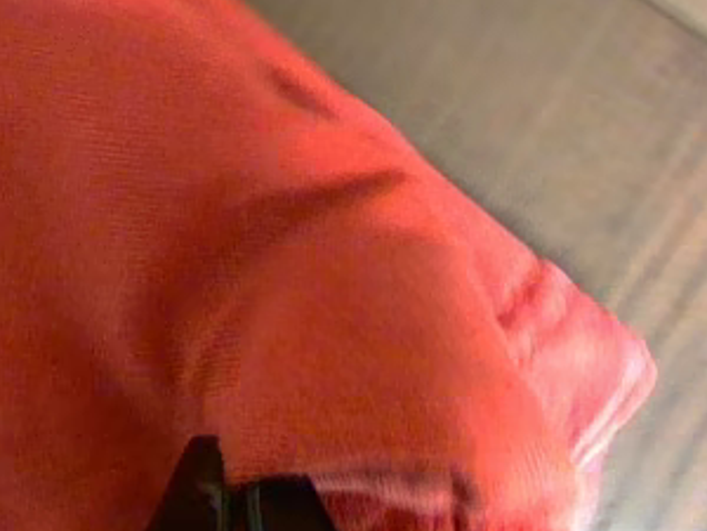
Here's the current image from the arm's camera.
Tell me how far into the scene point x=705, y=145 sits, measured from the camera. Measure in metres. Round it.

0.13 metres

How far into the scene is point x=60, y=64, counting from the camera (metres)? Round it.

0.10 metres

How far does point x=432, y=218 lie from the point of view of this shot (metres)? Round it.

0.11 metres

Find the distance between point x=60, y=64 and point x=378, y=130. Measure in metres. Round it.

0.05 metres

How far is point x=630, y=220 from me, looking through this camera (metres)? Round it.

0.13 metres

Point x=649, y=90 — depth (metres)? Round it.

0.13 metres

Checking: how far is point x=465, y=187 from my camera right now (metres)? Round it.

0.12 metres

